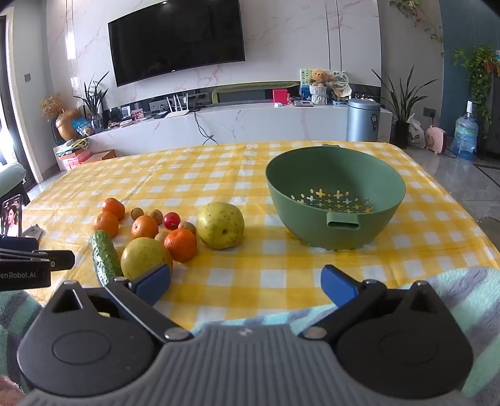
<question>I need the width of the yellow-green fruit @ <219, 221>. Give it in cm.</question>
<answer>6.2</answer>
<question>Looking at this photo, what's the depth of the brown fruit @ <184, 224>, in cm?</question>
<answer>32.8</answer>
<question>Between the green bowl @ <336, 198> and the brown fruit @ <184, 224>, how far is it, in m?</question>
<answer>0.255</answer>
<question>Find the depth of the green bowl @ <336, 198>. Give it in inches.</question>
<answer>15.3</answer>
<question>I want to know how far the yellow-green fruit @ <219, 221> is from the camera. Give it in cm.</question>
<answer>28.1</answer>
